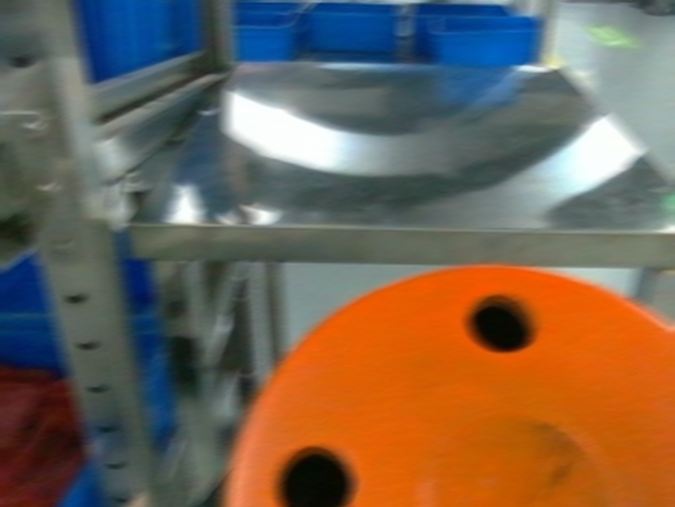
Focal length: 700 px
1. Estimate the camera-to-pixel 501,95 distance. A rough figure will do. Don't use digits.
one hundred two centimetres
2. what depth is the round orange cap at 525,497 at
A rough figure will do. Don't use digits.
seven centimetres
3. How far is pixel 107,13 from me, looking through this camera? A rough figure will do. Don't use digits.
eighty-six centimetres
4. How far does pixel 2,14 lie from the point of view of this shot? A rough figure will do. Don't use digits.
forty-eight centimetres
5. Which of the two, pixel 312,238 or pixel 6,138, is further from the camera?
pixel 312,238
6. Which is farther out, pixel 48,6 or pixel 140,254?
pixel 140,254
